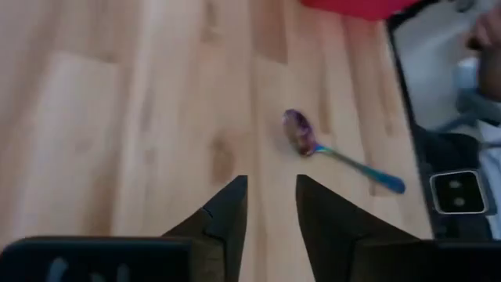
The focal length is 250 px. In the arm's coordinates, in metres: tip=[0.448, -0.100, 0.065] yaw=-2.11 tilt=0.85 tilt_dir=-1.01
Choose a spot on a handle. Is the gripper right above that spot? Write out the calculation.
Handle: pixel (388, 180)
Spot straight below the gripper: (218, 207)
Offset right in the image ≈ 0.185 m
Offset up in the image ≈ 0.039 m
Image right, in the arm's axes = (cos(yaw), sin(yaw)) = (cos(-2.11), sin(-2.11)) = (-0.513, -0.858)
Image up, in the arm's axes = (-sin(yaw), cos(yaw)) = (0.858, -0.513)
Move = offset right · image right + offset up · image up = 0.185 · (-0.513, -0.858) + 0.039 · (0.858, -0.513) = (-0.061, -0.179) m
Goal = tip + move = (0.448, -0.100) + (-0.061, -0.179) = (0.387, -0.279) m
Distance to move = √((-0.061)² + (-0.179)²) = 0.189 m
Lined up (within 0.02 m)? 0.189 ≥ 0.02, so no
